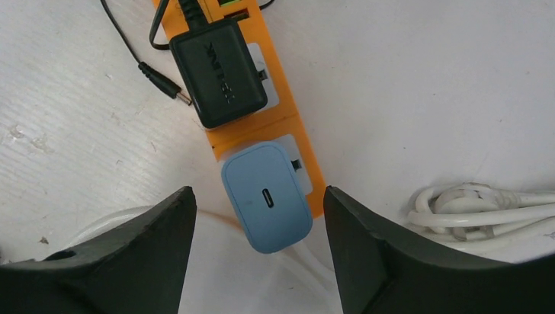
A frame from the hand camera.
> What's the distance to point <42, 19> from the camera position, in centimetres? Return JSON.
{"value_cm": 17.1}
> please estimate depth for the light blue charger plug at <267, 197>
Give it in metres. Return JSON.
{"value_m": 0.126}
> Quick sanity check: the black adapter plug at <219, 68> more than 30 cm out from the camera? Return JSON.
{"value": false}
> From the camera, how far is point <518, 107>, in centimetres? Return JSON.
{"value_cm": 23.7}
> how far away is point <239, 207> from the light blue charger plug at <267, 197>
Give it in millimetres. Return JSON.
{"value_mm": 11}
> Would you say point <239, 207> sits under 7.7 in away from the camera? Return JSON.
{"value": true}
